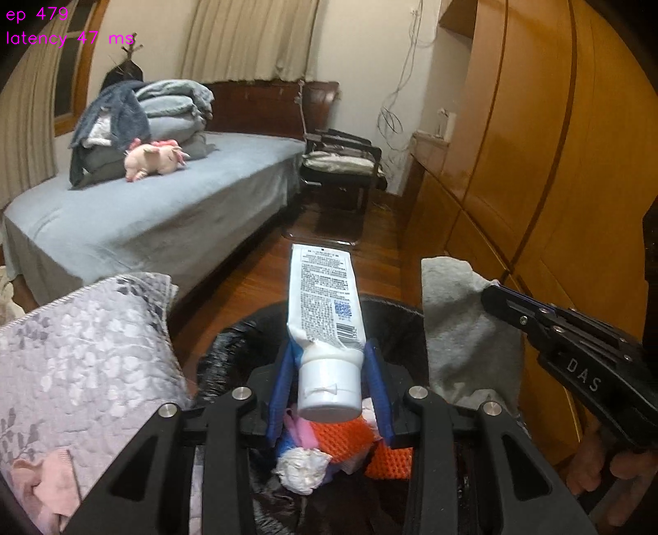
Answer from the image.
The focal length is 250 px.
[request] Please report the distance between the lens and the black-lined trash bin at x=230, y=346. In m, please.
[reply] Around 0.227 m
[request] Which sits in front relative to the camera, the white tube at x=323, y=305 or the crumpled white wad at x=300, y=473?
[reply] The white tube
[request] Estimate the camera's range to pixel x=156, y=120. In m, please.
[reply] Around 0.844 m
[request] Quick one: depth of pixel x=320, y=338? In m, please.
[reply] Around 0.118 m
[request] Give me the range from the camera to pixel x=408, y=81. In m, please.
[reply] Around 1.579 m
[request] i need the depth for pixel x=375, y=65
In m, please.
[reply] Around 1.545 m
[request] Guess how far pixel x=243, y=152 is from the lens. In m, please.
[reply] Around 1.294 m
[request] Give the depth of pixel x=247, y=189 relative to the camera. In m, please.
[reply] Around 1.048 m
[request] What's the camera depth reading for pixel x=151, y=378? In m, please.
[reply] Around 0.204 m
